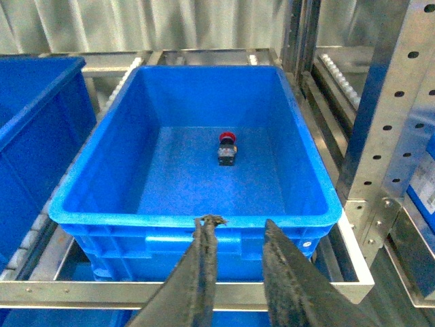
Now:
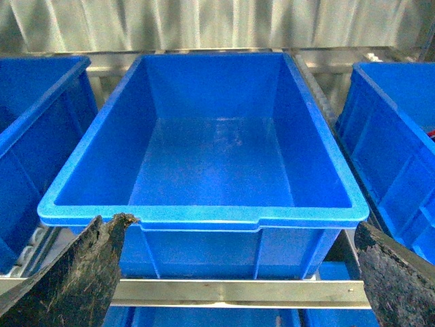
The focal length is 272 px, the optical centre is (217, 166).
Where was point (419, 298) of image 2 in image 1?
on the gripper
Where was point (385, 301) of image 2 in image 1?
on the gripper
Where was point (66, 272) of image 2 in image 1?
on the gripper
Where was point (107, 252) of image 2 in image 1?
on the gripper
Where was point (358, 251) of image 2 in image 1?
on the gripper
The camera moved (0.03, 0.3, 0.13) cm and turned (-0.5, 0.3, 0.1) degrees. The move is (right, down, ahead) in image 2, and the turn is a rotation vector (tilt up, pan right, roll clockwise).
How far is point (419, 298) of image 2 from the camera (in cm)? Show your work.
In image 1: it moves with the camera, so can't triangulate
Estimated depth: about 7.0 cm
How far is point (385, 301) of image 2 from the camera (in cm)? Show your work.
In image 1: it moves with the camera, so can't triangulate
Estimated depth: about 8.1 cm
